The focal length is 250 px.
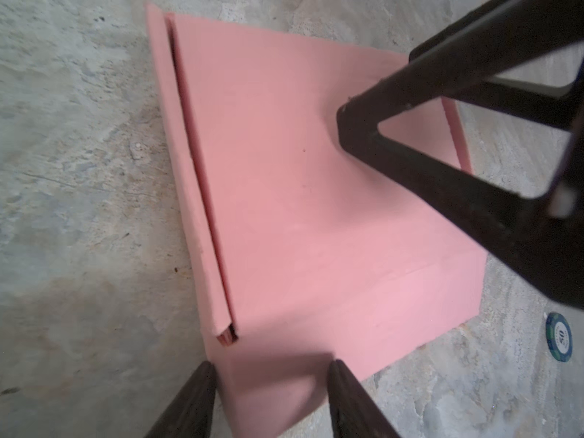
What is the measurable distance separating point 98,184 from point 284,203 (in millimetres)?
79

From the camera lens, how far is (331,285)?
9.2 cm

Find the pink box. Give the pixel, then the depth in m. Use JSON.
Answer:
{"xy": [311, 208], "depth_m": 0.093}

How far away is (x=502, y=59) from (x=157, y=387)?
0.141 meters

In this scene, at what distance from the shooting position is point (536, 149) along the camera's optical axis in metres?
0.301

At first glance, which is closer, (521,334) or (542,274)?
(542,274)

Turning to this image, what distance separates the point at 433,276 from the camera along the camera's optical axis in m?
0.125

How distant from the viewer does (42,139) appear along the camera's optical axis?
0.091 metres

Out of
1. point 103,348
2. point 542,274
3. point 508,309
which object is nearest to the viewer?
point 542,274

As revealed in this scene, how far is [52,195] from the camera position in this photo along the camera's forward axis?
3.50 inches

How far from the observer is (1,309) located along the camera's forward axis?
76 mm

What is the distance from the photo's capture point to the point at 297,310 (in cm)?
8.4

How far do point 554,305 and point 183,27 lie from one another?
14.49 inches

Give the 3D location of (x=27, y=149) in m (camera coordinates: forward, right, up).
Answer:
(0.088, -0.104, 0.026)

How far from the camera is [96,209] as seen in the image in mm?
95

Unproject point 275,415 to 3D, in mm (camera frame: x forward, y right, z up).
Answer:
(82, -6, -65)

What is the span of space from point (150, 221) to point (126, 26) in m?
0.090

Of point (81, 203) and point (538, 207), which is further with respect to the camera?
point (81, 203)
